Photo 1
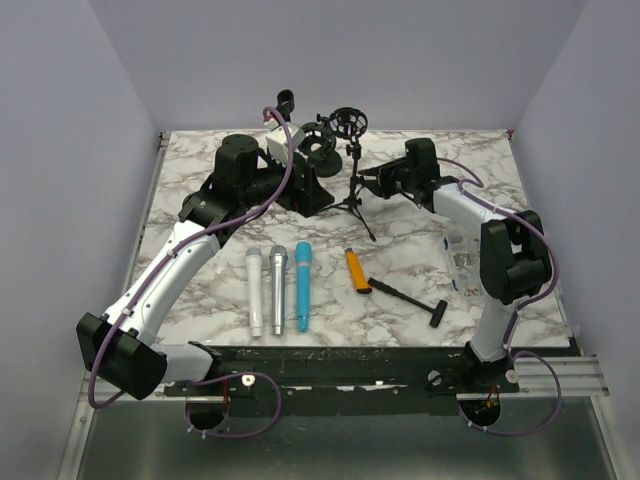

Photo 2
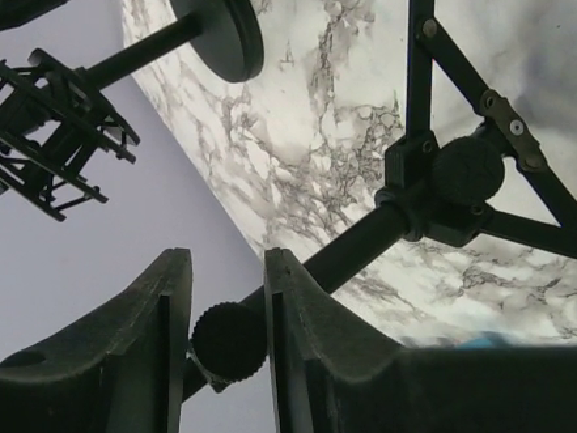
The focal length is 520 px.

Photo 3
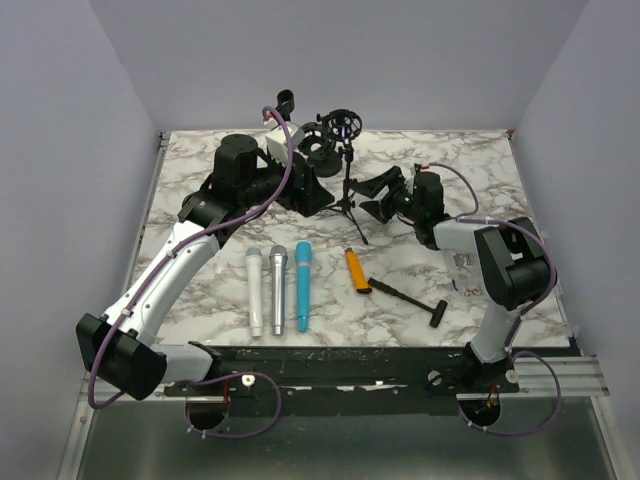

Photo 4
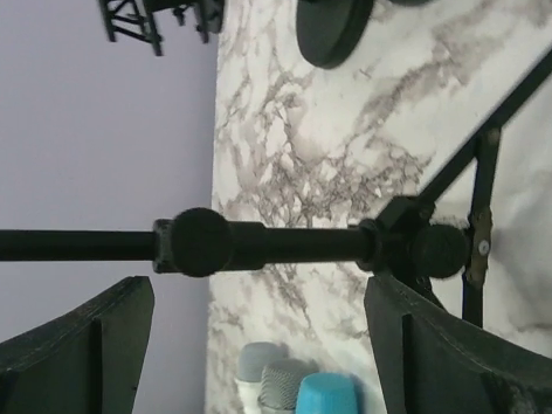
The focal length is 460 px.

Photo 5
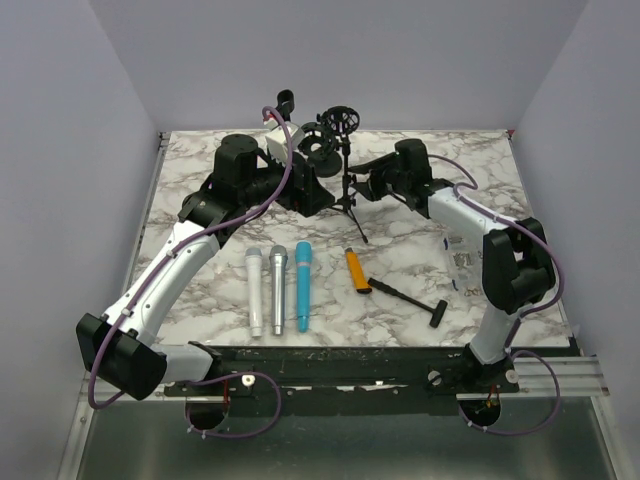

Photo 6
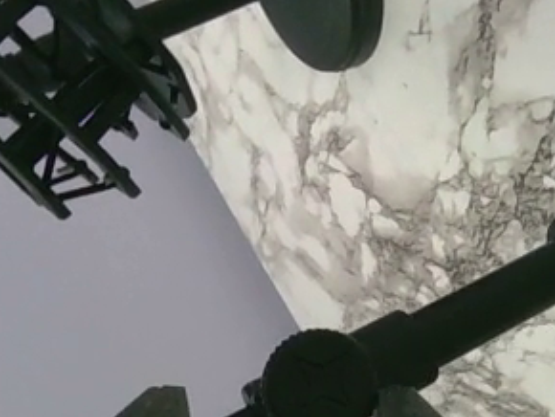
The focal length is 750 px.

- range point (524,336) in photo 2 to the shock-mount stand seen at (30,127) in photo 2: 11.2 inches
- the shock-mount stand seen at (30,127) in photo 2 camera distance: 8.1 inches
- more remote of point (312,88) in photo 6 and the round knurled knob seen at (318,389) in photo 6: point (312,88) in photo 6
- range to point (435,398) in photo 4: 3.4 inches
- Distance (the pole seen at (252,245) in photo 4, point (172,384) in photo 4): 27.2 inches
